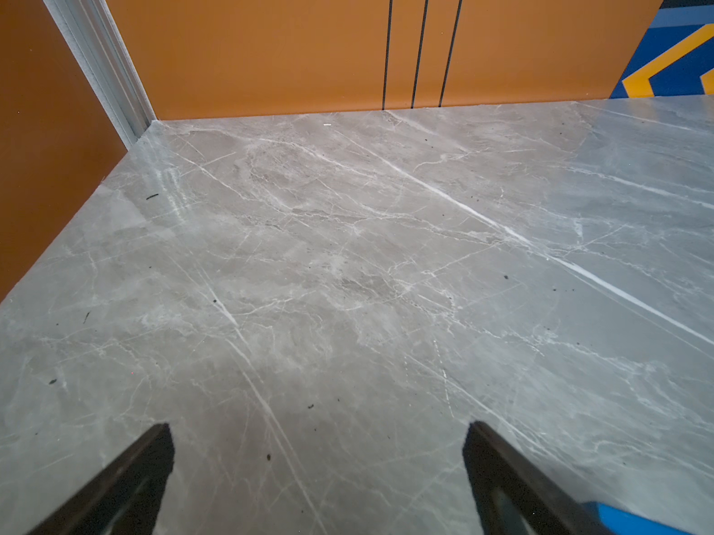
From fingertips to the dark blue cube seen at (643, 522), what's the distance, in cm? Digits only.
11.5
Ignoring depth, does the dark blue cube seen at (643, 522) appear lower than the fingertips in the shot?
yes
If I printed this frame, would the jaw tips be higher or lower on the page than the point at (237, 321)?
lower
